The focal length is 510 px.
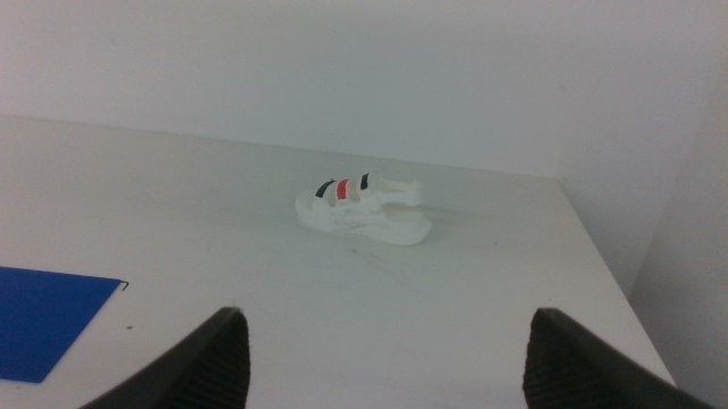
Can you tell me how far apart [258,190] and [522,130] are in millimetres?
326

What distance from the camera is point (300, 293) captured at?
392 mm

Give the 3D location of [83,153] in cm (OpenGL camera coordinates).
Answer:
(-30.8, 5.4, -56.9)

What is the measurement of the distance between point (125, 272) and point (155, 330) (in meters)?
0.075

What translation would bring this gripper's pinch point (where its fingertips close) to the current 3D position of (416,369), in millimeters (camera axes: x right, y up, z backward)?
(28, -76, -216)

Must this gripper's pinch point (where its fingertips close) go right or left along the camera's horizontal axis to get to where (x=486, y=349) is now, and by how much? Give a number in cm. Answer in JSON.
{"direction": "right", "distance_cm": 7.8}

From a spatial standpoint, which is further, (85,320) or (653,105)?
(653,105)

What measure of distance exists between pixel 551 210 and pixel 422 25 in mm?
253

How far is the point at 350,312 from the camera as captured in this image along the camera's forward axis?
1.242 ft

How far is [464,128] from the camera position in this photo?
2.082ft

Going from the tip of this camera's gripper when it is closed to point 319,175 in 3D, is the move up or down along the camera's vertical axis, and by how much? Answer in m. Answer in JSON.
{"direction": "up", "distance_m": 0.064}

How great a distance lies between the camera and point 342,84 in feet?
2.031

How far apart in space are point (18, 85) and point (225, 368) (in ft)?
2.278

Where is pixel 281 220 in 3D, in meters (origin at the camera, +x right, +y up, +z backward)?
(-0.078, -0.017, -0.486)

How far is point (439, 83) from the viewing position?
0.612m

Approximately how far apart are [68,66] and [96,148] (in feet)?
0.393

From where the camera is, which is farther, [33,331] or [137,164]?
[137,164]

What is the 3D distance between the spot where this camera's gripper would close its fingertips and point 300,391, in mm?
213

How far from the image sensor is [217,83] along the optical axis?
0.624 metres

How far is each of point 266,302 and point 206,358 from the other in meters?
0.294

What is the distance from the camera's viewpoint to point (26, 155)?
552 millimetres

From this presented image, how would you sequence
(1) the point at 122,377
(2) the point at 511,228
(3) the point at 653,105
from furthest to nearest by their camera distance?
(3) the point at 653,105, (2) the point at 511,228, (1) the point at 122,377

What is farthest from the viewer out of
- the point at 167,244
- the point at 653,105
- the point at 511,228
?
the point at 653,105

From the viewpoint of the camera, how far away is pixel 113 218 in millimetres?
455

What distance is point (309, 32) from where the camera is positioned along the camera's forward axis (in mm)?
594

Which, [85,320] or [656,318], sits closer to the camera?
[85,320]

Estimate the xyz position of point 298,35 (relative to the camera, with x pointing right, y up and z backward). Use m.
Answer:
(-0.076, 0.194, -0.595)
